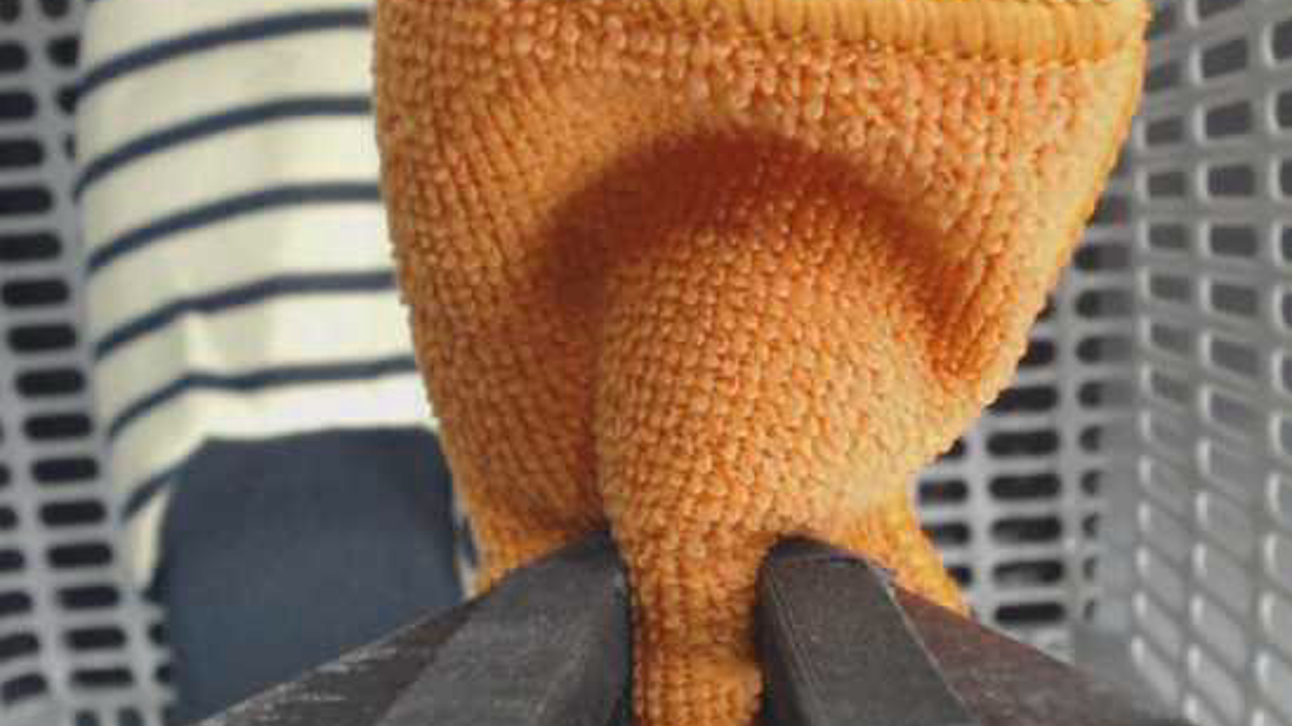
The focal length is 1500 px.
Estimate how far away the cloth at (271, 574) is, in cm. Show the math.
Actual span: about 7.5 cm
Edge pixels: (160, 585), (454, 558)
Span in pixels = sqrt((454 - 160)^2 + (585 - 558)^2) = 295 px
Distance from the camera = focal length * actual span / span in pixels = 1500 * 7.5 / 295 = 38.1 cm
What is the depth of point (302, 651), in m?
0.384
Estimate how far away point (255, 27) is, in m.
0.349
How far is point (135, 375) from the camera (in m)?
0.363
